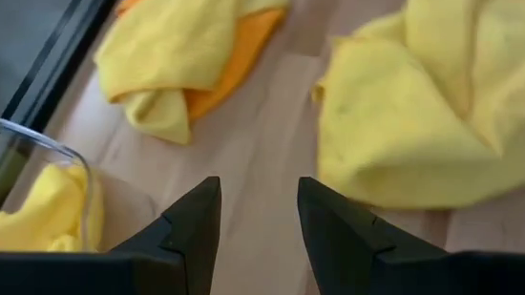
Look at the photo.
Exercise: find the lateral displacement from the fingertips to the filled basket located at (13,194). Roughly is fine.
Left: 10 inches
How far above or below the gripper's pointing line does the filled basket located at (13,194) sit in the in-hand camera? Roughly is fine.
Down: 5 inches
